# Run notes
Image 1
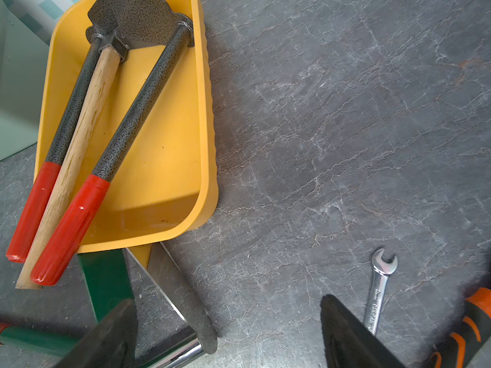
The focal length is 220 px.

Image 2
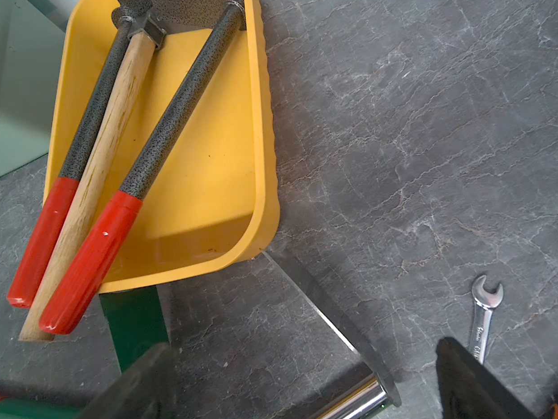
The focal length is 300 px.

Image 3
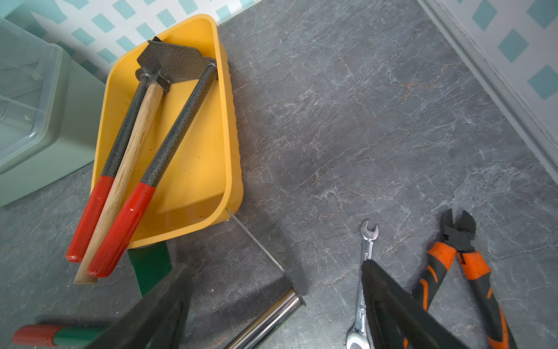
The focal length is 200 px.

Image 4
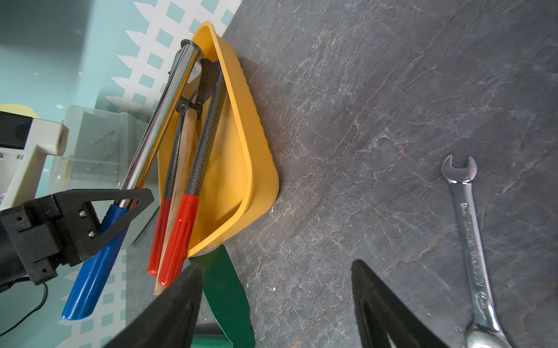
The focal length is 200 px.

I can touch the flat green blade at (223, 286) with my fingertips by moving 7.3 cm to the left, 17.6 cm down and 11.5 cm forward.
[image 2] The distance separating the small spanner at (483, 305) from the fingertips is 18.7 cm.
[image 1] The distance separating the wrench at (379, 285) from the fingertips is 18.2 cm.
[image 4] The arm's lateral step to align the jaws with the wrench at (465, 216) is 14.3 cm to the right.
